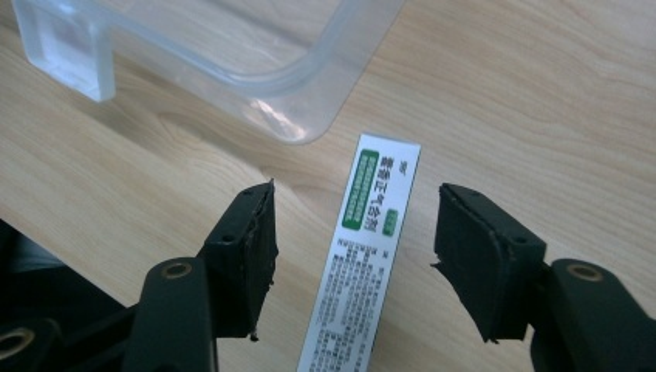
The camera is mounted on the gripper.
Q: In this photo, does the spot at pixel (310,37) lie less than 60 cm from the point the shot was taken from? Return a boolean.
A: True
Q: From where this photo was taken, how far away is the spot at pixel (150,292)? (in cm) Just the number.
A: 6.3
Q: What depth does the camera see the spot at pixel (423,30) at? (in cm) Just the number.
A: 26.2
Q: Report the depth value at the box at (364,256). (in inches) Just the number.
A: 5.5
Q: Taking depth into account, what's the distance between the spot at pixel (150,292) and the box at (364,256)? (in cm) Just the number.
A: 9.0
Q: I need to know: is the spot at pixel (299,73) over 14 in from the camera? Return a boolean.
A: False
